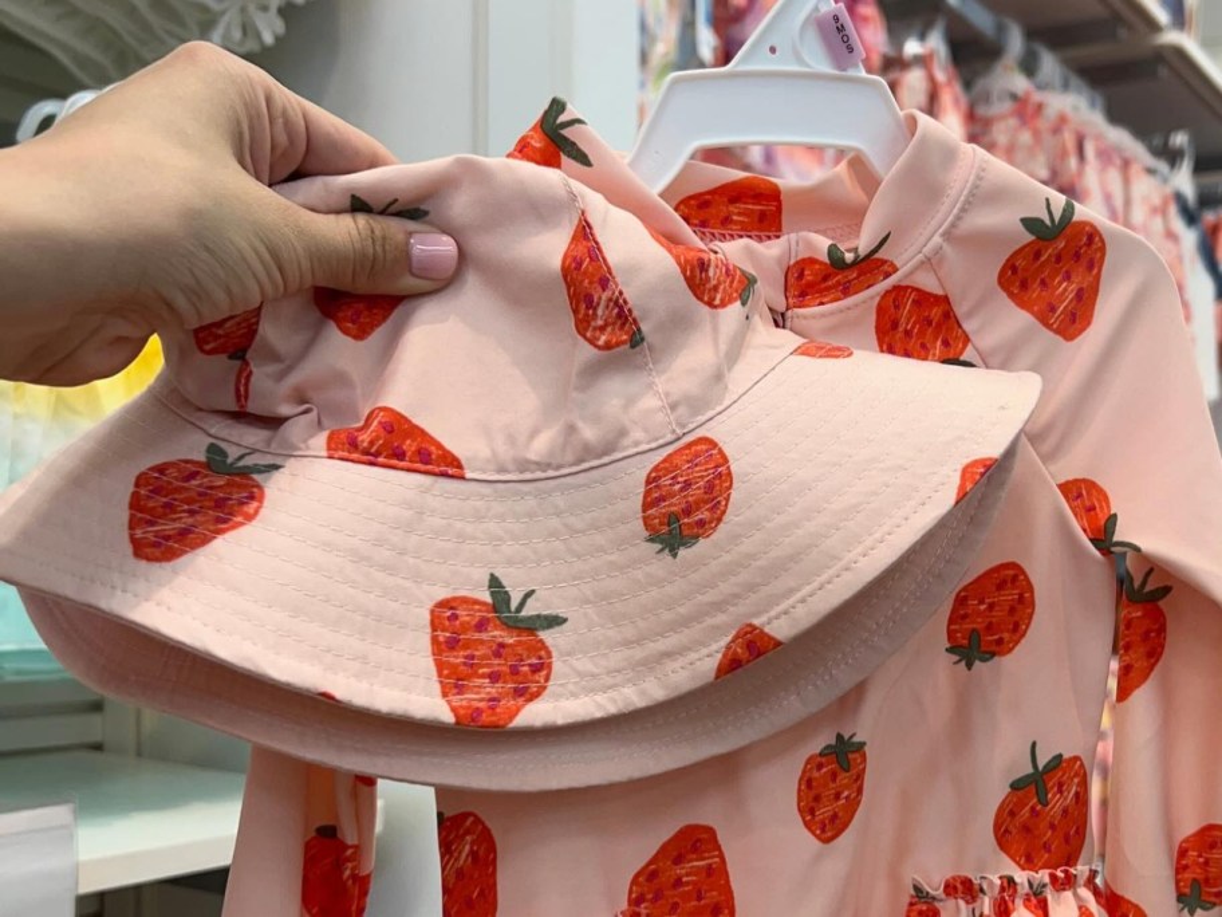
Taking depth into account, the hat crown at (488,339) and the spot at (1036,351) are 175 millimetres apart.
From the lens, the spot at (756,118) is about 545 millimetres away.
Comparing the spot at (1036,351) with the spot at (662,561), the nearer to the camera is the spot at (662,561).
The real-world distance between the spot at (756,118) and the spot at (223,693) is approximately 240 millimetres.
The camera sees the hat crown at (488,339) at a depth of 474 millimetres.
